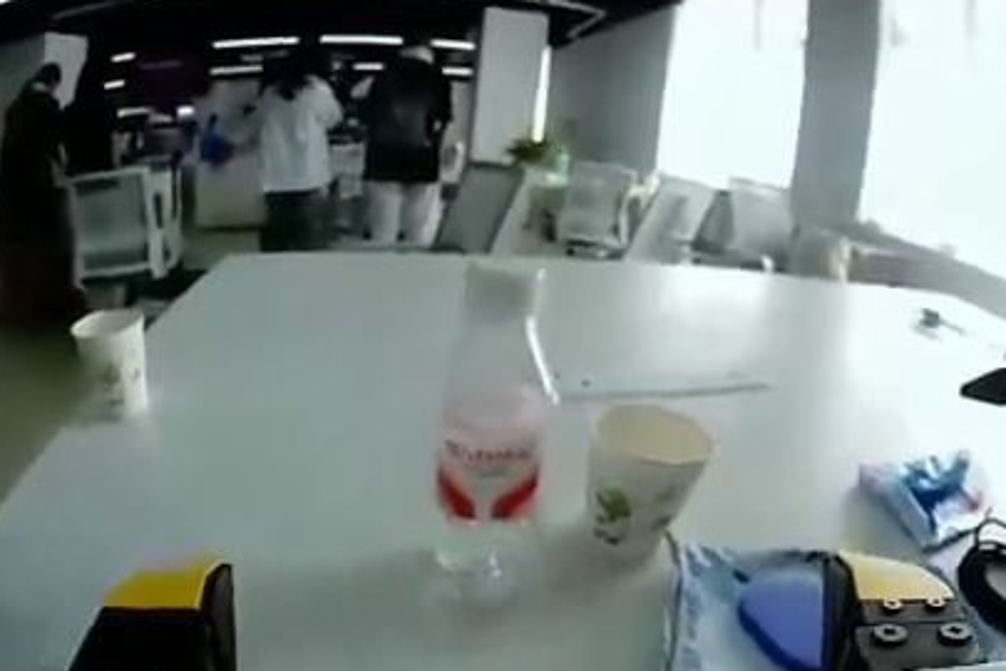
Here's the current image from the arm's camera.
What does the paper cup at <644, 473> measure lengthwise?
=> 3.5 inches.
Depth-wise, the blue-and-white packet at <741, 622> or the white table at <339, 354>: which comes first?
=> The blue-and-white packet.
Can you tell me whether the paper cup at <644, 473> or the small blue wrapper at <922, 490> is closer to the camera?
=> The paper cup.
